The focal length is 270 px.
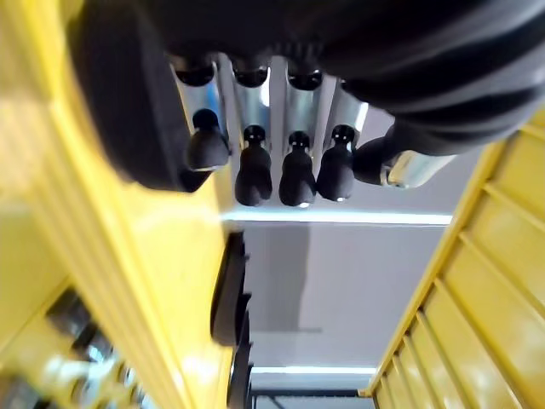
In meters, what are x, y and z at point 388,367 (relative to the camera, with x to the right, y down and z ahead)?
(0.501, 0.674, 1.208)

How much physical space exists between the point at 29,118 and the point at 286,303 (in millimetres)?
1323

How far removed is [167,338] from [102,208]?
0.556 ft

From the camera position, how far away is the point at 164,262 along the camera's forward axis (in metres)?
0.28

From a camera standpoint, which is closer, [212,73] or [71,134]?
[212,73]

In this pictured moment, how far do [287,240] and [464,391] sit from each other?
753 millimetres

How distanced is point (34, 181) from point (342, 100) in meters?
0.21

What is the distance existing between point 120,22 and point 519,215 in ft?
2.59

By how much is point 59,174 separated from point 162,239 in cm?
10.4

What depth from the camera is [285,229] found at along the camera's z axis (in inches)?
44.41

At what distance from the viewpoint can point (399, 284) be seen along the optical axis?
4.226 ft

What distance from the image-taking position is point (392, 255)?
1190 millimetres

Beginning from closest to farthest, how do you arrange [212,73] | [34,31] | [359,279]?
[212,73], [34,31], [359,279]

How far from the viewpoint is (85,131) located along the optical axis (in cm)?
17.5

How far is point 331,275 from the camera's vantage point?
1260 millimetres

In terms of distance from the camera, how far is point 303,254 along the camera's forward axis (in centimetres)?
119.4

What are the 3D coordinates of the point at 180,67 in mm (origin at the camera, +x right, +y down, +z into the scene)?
(-34, -53, 93)

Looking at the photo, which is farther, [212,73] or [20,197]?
[20,197]

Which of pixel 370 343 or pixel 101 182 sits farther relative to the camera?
pixel 370 343

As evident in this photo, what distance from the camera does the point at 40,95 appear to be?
0.15m

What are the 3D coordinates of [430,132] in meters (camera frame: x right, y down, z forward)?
(0.045, -0.025, 0.078)

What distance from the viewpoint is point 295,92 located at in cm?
10.3

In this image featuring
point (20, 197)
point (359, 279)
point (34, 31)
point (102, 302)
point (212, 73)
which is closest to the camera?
point (212, 73)
